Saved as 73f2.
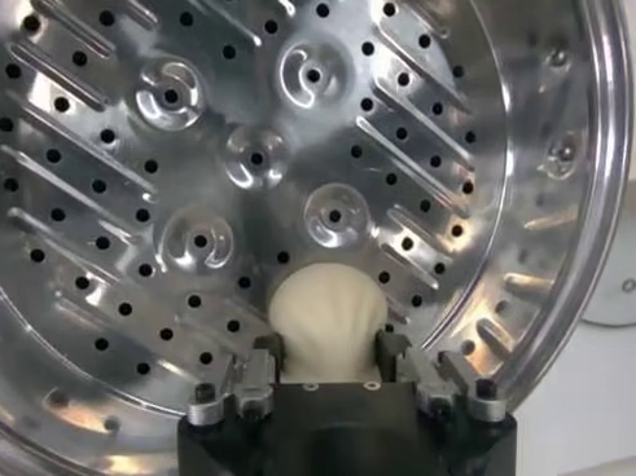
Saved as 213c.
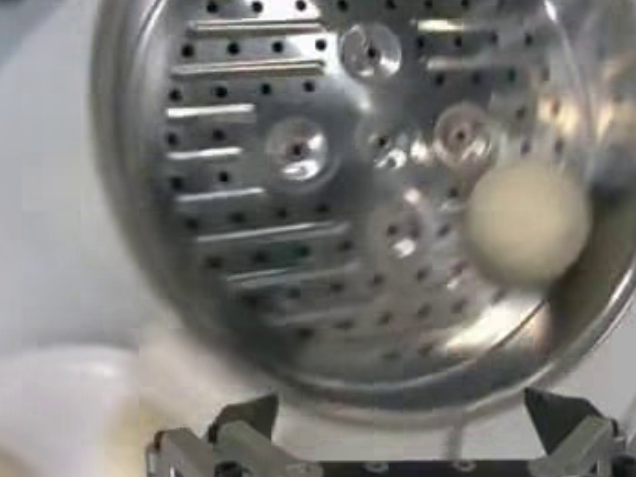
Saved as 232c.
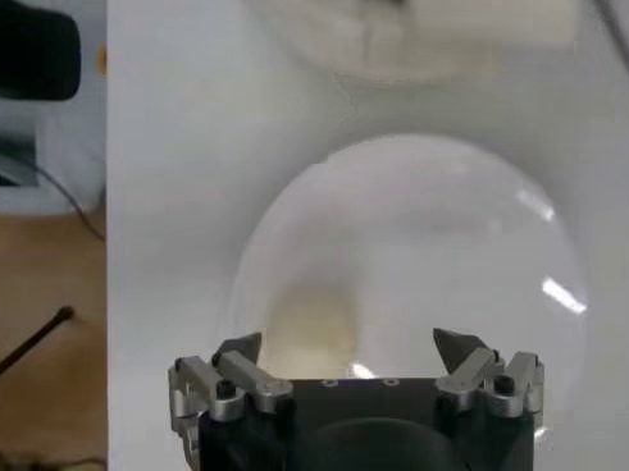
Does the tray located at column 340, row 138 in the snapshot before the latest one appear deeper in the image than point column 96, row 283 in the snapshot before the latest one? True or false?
false
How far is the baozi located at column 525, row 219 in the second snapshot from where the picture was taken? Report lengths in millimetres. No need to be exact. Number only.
337
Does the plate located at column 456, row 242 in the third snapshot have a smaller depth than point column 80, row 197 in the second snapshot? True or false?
true
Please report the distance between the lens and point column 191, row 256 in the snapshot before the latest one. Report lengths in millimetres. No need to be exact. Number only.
340
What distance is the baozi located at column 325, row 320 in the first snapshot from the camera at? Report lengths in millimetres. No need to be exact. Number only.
217
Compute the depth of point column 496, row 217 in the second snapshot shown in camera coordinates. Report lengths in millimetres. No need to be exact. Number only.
343
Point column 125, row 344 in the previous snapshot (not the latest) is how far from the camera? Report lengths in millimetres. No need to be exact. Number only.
470
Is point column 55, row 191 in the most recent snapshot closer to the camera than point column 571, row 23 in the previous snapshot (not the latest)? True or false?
false
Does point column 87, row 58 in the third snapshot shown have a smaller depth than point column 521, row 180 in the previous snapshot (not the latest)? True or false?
false
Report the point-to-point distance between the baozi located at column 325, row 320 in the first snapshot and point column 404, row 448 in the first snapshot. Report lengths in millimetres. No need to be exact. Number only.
94
